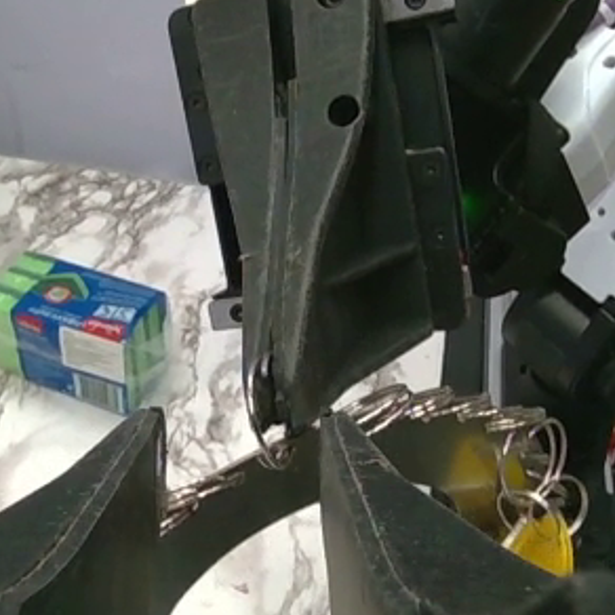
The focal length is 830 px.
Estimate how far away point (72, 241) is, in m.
0.75
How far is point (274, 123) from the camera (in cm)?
20.6
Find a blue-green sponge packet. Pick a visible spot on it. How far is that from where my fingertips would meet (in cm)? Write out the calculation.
Where the fingertips would meet: at (239, 430), depth ≈ 14.9 cm
Blue-green sponge packet: at (81, 331), depth ≈ 56.2 cm
Ahead = object depth − fingertip depth = 56.2 − 14.9 = 41.3 cm
Right of the fingertips ≈ -12.6 cm
Down from the fingertips ≈ -1.5 cm
Total distance = √(ahead² + right² + down²) = √(41.3² + (-12.6)² + (-1.5)²) = 43.2 cm
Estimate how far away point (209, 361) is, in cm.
64.7
